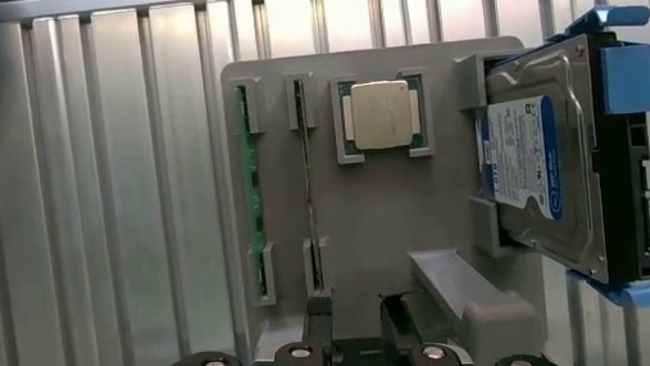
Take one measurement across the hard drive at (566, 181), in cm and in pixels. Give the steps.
Real span ~ 10.1 cm
Edges: (564, 41), (568, 266)
Span in pixels = sqrt((568 - 564)**2 + (266 - 41)**2) = 225 px
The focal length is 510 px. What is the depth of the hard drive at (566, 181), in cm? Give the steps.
Depth = focal length * real span / span in pixels = 510 * 10.1 / 225 = 22.9 cm
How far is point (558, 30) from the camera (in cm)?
35.4
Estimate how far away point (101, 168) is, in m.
0.346
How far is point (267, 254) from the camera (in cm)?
32.8
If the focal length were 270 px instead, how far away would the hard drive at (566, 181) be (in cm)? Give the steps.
Depth = focal length * real span / span in pixels = 270 * 10.1 / 225 = 12.1 cm
